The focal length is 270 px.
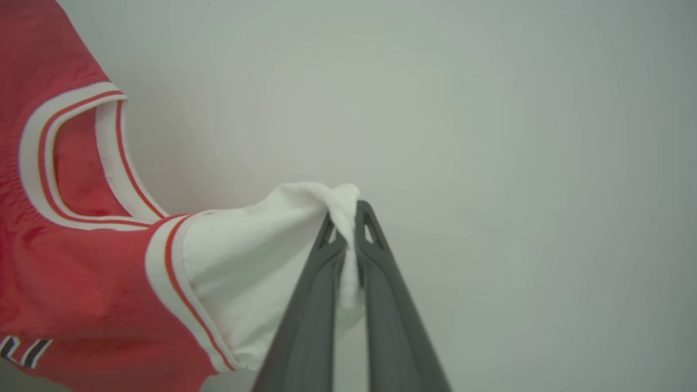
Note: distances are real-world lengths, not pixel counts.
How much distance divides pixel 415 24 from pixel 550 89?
0.136 m

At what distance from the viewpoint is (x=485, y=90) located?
24.2cm

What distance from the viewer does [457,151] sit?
257 mm

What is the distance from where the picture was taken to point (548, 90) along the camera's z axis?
0.770 ft

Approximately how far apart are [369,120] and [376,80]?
0.037 m

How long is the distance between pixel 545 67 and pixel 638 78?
8.4 cm

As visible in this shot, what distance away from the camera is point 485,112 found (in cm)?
24.7

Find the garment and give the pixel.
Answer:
(70, 262)

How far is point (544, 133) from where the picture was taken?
0.801 ft

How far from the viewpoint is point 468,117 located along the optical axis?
249 millimetres

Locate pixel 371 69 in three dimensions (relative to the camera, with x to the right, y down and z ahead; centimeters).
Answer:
(2.3, -11.5, 24.5)

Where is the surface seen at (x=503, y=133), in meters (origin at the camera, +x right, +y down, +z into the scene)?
(0.150, -0.057, 0.249)

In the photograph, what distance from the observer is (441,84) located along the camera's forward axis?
24.4cm

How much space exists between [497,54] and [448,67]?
0.044 meters

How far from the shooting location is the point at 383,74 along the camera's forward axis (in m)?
0.246
